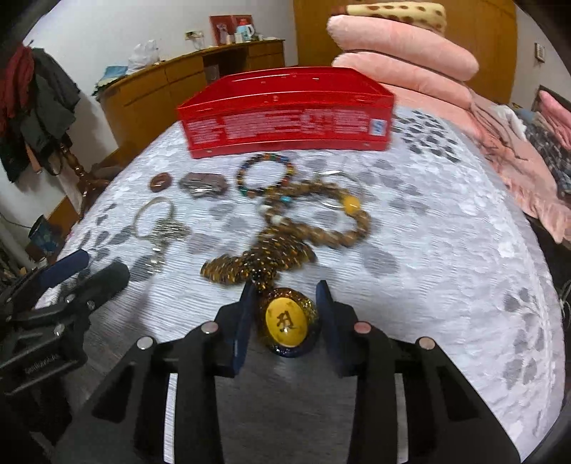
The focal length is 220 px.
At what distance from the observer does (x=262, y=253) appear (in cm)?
13.5

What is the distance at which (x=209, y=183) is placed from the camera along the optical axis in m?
0.183

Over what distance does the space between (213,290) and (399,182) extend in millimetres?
183

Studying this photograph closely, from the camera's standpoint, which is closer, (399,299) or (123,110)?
(399,299)

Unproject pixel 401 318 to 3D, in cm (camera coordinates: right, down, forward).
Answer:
(6.7, 4.9, 10.9)

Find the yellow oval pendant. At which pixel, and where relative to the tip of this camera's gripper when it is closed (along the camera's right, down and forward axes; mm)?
(286,320), offset (-1, 2, -36)

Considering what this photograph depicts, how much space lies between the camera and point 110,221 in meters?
0.183

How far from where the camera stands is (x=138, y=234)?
0.167m

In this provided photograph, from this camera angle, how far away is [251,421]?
7.9 centimetres

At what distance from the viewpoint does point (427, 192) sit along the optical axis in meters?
0.175

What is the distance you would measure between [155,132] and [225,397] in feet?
5.473

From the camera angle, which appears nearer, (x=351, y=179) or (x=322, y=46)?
(x=351, y=179)

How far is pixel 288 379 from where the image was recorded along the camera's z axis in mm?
94

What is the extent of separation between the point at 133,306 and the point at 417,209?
235 millimetres

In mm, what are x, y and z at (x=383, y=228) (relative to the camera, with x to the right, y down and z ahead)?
(72, -5, 152)

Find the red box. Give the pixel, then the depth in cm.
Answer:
(286, 118), 20.1 cm

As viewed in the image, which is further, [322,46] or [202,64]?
[322,46]

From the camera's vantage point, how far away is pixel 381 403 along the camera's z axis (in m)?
0.041

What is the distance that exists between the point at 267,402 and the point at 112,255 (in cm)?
17.5
